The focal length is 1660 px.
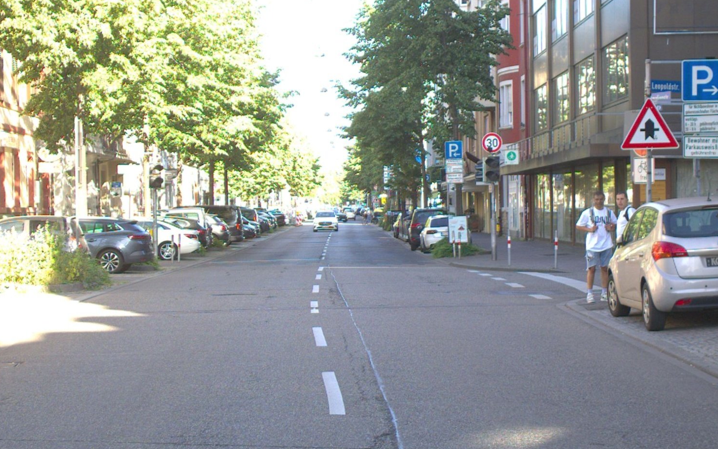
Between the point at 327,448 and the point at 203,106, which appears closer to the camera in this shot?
the point at 327,448

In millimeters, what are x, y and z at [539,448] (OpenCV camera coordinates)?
(1180, 1452, 10827)

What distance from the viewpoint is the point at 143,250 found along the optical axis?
42226 millimetres

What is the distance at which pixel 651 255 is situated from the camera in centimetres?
2110

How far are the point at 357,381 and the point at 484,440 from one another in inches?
133

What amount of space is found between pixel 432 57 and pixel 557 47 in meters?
10.9

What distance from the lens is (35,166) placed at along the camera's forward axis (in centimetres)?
6062

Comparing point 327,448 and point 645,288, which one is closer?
point 327,448

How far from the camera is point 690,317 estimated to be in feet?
72.5

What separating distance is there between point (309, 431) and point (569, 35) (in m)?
53.5

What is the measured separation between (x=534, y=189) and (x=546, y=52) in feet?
26.9

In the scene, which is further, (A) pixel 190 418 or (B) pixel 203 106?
(B) pixel 203 106

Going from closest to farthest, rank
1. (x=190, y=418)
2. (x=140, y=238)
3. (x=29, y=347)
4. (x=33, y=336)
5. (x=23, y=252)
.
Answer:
(x=190, y=418) < (x=29, y=347) < (x=33, y=336) < (x=23, y=252) < (x=140, y=238)

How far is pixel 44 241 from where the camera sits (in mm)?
31829

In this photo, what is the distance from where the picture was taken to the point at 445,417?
480 inches

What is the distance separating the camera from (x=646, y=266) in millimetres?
21553

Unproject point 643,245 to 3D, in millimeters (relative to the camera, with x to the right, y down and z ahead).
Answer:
(3859, 280, 22544)

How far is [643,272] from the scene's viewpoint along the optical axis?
71.4ft

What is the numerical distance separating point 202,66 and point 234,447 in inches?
1966

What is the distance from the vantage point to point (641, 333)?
20618 mm

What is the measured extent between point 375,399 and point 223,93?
48.4 m

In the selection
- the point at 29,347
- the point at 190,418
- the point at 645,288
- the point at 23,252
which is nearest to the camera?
the point at 190,418

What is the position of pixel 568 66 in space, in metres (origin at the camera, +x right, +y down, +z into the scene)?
(8.04, -6.00, 63.82)
